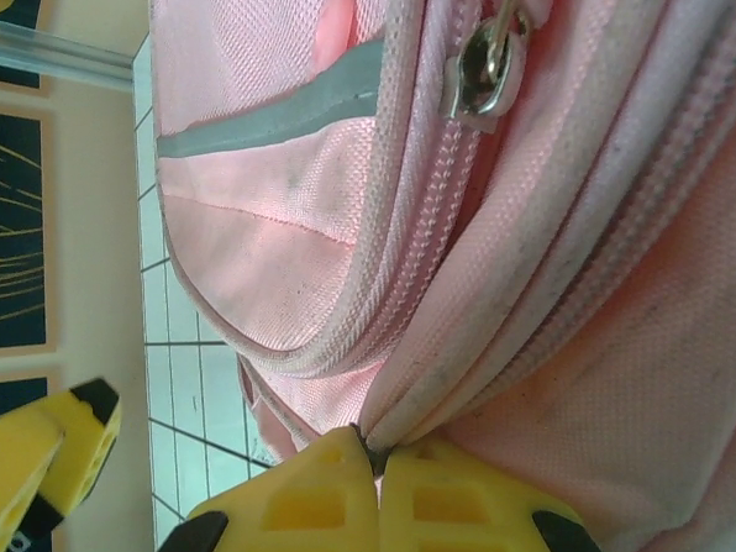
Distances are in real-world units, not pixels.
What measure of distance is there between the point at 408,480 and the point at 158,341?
1.998 ft

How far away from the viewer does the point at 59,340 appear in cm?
64.3

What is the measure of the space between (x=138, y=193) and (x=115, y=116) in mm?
143

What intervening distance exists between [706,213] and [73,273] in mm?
749

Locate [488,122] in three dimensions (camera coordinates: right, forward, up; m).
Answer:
(0.016, 0.065, 0.020)

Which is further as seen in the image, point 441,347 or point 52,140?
point 52,140

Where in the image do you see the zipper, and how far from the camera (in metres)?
(484, 66), 0.062 metres

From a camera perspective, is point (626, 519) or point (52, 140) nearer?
point (626, 519)

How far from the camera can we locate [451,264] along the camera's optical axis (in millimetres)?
70

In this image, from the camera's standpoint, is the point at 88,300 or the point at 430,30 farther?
the point at 88,300

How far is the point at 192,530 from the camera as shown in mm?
60

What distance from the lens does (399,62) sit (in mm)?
67

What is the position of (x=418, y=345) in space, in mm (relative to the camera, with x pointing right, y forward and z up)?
(7, 73, -10)

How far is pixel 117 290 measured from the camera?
0.691 metres

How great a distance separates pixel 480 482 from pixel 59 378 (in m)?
0.715

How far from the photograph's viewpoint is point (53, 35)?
652mm

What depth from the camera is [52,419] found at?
16.5cm

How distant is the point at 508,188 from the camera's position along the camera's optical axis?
2.48 inches
